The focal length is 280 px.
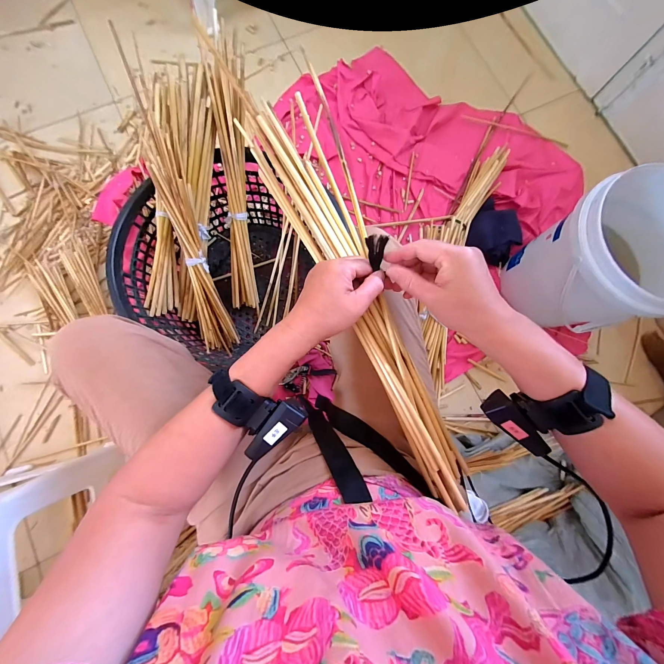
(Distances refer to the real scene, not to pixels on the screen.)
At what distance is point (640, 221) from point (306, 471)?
88.4cm

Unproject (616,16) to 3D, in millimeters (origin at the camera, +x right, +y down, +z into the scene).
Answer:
(830, -922, 822)

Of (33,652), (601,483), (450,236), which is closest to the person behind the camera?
(33,652)

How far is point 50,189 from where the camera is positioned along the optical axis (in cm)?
83.0

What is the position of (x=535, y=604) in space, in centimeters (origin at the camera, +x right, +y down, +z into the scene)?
(13.2, 17.7, 18.3)

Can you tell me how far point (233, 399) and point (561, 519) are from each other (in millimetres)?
843

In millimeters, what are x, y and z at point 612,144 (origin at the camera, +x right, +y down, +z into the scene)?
(898, -600, 901)

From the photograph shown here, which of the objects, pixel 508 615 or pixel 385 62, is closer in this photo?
pixel 508 615

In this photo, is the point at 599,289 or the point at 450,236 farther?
the point at 450,236

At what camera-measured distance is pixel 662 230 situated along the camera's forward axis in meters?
0.600

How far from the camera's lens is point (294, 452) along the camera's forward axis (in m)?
0.402

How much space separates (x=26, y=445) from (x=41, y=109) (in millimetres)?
1021

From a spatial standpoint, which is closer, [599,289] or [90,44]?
[599,289]

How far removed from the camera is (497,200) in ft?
2.733

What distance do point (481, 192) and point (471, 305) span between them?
0.725 m

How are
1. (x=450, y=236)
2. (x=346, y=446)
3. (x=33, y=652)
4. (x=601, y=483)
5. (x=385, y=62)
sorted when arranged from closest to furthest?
(x=33, y=652) < (x=601, y=483) < (x=346, y=446) < (x=450, y=236) < (x=385, y=62)

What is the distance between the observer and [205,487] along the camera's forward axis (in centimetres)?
28.1

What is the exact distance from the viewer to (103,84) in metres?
0.909

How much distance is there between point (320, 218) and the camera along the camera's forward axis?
34.8 cm

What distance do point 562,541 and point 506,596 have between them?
69.5 centimetres

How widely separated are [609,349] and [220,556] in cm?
101.9

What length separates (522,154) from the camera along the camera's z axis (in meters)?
0.858

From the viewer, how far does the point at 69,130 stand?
88.1cm
